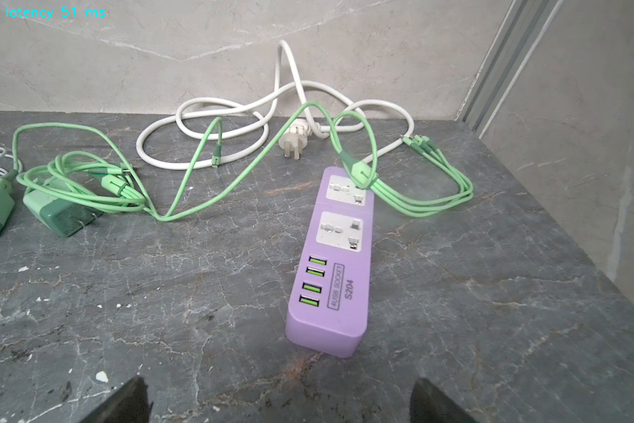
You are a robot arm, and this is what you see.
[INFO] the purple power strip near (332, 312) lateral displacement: right: 0.032 metres
